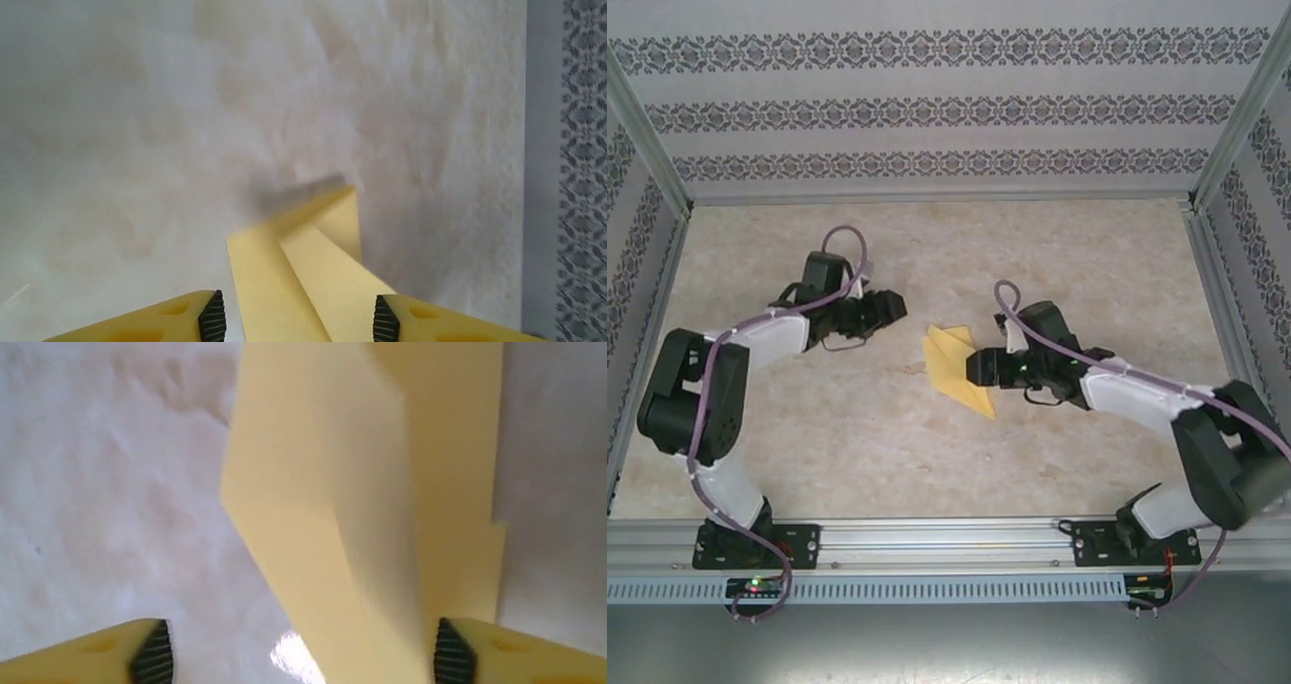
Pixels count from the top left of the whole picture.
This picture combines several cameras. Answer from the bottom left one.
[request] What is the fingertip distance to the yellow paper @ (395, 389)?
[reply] Approximately 8.7 centimeters.
